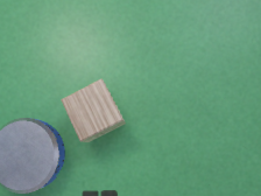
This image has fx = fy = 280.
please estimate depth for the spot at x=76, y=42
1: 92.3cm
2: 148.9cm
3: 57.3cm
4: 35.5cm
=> 4
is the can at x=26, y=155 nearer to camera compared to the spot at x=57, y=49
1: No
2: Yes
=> 2
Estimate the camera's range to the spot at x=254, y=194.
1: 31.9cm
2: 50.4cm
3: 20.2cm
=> 1
